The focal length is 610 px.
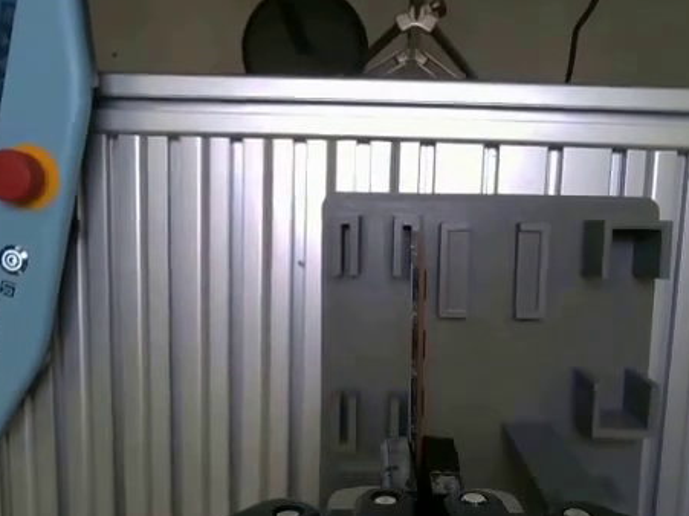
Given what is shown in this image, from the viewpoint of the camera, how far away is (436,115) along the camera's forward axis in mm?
376

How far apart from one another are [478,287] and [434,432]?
0.097 meters

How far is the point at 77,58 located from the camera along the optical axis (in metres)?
0.346

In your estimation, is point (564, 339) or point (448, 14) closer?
point (564, 339)

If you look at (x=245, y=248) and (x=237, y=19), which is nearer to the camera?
(x=245, y=248)

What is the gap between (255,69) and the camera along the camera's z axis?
44.11 inches

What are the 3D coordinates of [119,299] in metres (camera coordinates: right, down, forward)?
(-0.145, 0.028, 0.396)

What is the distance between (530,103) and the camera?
369 mm

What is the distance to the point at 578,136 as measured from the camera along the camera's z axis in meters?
0.370

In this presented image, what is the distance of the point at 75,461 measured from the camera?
15.83 inches

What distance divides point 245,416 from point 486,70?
906 millimetres

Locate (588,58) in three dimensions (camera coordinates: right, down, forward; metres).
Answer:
(0.444, -0.361, 1.098)

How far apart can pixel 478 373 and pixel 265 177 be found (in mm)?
182

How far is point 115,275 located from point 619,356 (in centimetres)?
32.5

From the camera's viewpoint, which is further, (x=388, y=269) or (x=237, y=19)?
(x=237, y=19)

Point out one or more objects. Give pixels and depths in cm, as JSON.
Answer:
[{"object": "slatted aluminium table", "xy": [185, 385], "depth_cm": 39.5}]

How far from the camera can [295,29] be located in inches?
40.34

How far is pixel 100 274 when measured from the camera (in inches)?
15.53
